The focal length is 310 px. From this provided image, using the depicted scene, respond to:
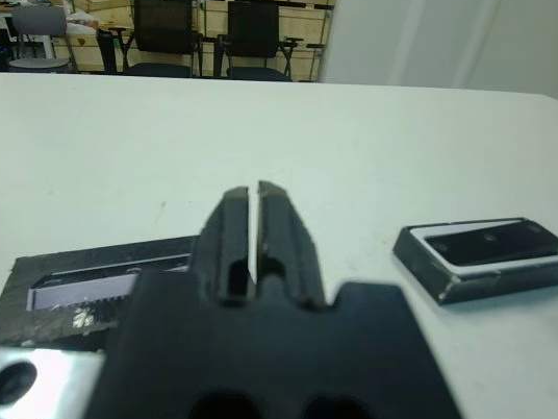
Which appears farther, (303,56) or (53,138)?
(303,56)

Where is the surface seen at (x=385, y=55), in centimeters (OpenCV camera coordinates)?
(81.1, -117.7, 248.3)

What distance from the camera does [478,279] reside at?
6.95 inches

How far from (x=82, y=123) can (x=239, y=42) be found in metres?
2.055

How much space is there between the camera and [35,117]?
0.352 metres

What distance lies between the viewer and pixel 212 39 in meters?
2.287

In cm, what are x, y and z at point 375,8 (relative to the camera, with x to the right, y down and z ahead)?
(68.7, -144.3, 232.6)

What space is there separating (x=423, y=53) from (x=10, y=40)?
12.051 feet

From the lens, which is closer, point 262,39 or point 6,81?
point 6,81

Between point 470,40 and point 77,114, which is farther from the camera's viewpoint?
point 470,40

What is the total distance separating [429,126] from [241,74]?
1.818 m

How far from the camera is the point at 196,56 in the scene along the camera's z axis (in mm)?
2254

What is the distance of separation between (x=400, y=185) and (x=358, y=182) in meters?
0.041

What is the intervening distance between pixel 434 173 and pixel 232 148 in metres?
0.213

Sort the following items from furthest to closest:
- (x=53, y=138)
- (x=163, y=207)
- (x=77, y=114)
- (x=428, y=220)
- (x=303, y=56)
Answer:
(x=303, y=56) > (x=77, y=114) > (x=53, y=138) > (x=428, y=220) > (x=163, y=207)

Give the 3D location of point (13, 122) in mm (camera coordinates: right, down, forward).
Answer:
(-310, -102, 331)

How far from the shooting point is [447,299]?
179mm

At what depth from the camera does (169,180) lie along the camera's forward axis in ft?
0.861

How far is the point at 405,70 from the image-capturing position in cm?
253.3

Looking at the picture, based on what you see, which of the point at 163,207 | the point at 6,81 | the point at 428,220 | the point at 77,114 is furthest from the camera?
the point at 6,81

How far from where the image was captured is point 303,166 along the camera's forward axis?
317mm

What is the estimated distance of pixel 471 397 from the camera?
0.138m

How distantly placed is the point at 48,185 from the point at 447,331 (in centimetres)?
29.6
